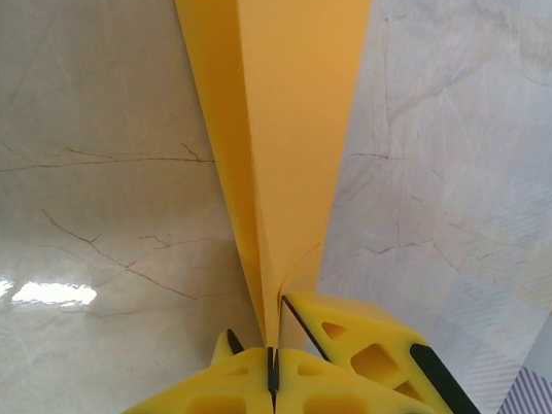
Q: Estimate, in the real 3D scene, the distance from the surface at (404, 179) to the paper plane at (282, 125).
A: ~0.089 m
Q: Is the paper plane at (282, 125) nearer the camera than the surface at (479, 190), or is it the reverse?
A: the paper plane at (282, 125)
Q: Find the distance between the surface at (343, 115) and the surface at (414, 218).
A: ~0.091 m
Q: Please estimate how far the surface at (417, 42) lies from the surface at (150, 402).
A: ~0.167 m
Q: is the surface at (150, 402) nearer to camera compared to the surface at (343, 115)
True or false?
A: true
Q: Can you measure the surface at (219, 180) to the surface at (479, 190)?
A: ~0.196 m
